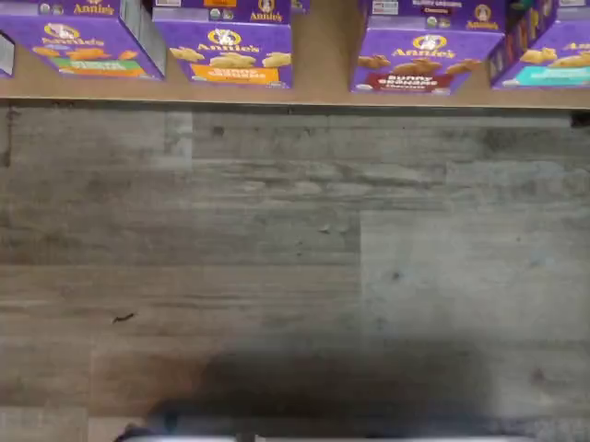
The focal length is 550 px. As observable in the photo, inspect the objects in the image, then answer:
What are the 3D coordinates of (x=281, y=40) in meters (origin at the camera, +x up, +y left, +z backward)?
(0.202, 0.023, -0.589)

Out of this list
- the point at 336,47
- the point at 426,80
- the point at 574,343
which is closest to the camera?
the point at 426,80

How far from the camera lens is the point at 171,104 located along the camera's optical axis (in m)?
0.818

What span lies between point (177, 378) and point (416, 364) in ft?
1.124

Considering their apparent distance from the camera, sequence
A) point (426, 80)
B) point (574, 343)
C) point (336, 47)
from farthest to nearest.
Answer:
point (574, 343)
point (336, 47)
point (426, 80)

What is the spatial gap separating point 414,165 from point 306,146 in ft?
0.529

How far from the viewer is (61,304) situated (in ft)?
2.632

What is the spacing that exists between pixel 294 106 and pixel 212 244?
236 millimetres

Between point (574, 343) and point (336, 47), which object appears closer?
point (336, 47)

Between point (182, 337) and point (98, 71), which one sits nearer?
point (98, 71)

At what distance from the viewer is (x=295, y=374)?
799mm

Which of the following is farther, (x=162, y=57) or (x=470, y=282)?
(x=470, y=282)

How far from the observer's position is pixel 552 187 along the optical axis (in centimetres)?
81.8

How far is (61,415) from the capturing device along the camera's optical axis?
79.3 cm

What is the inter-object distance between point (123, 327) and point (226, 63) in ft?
1.321

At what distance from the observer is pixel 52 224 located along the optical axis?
808mm

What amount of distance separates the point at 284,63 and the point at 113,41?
19.1cm

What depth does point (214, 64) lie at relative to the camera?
0.665m

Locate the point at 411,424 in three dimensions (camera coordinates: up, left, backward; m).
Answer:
(-0.274, -0.155, -0.795)

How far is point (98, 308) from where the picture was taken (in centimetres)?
80.2

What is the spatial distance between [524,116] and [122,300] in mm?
644

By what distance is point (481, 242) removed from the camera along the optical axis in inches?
31.99

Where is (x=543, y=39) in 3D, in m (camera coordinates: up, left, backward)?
(0.208, -0.260, -0.605)
